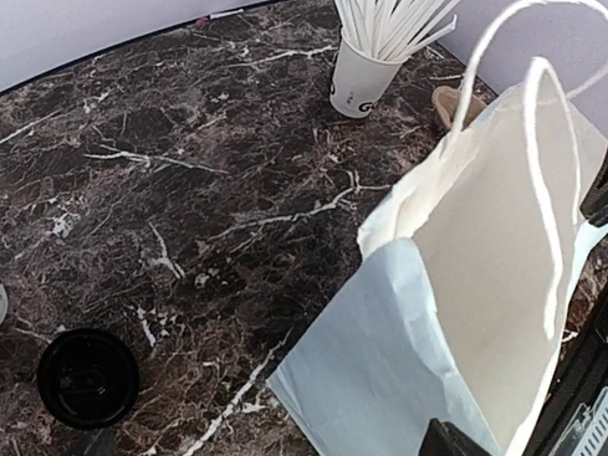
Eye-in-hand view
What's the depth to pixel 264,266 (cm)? ~42 centimetres
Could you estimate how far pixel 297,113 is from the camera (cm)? ~54 centimetres
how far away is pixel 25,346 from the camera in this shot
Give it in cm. ~32 centimetres
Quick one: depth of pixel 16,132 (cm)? ~43 centimetres
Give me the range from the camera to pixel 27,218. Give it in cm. ~38 centimetres
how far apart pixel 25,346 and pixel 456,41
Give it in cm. ~88 centimetres
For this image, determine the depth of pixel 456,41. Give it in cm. ~78 centimetres
